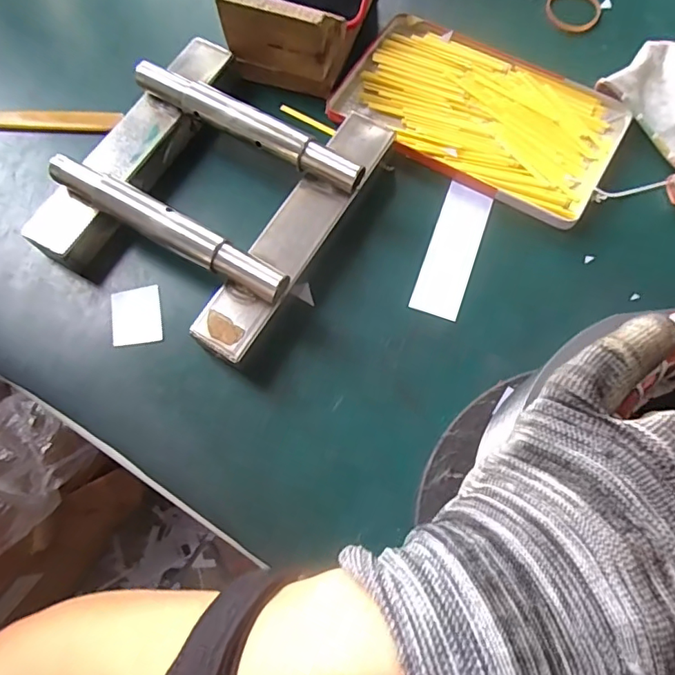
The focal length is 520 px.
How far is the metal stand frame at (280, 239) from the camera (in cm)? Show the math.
Opposite edges: (360, 113), (202, 348)
True size ≈ 19.1 cm
Size in the image = √((360 − 202)² + (348 − 113)²) = 283 px
Depth = focal length × true size ÷ size in the image = 520 × 19.1 ÷ 283 = 35.1 cm
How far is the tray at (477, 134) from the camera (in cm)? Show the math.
Opposite edges: (353, 66), (599, 183)
True size ≈ 20.7 cm
Size in the image = √((599 − 353)² + (183 − 66)²) = 272 px
Depth = focal length × true size ÷ size in the image = 520 × 20.7 ÷ 272 = 39.6 cm
